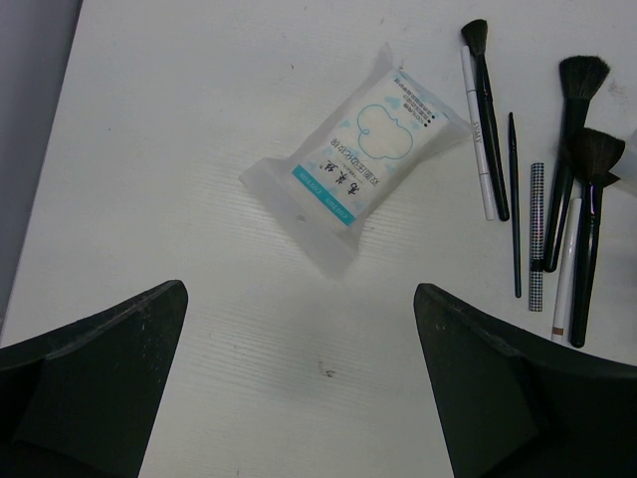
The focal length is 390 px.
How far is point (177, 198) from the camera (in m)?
0.337
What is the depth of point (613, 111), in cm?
33.8
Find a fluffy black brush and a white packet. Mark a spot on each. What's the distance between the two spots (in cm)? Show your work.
Fluffy black brush: at (582, 74), depth ≈ 32.8 cm
White packet: at (321, 191), depth ≈ 30.2 cm
Difference across the image ≈ 24.7 cm
Depth difference = 32.8 - 30.2 = 2.6 cm
Total distance = √(difference across the image² + depth difference²) = √(24.7² + 2.6²) = 24.8 cm
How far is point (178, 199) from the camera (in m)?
0.337
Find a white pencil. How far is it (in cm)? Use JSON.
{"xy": [470, 84], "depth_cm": 33.6}
